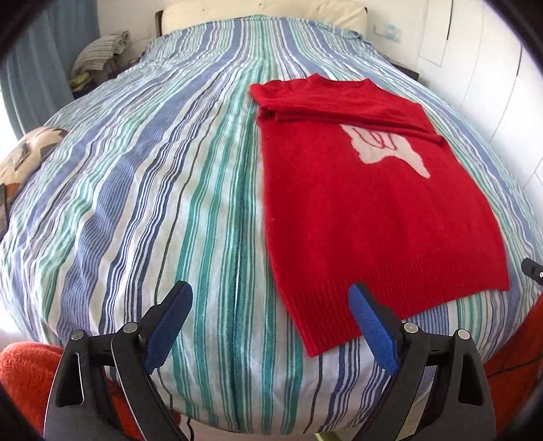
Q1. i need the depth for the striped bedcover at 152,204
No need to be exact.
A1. 19 centimetres

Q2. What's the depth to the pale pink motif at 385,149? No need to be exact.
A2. 26 centimetres

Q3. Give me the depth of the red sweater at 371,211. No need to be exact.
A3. 19 centimetres

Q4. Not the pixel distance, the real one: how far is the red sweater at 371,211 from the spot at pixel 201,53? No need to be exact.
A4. 116 centimetres

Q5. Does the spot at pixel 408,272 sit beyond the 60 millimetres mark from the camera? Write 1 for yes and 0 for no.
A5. 1

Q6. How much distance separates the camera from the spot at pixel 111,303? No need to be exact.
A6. 13 centimetres

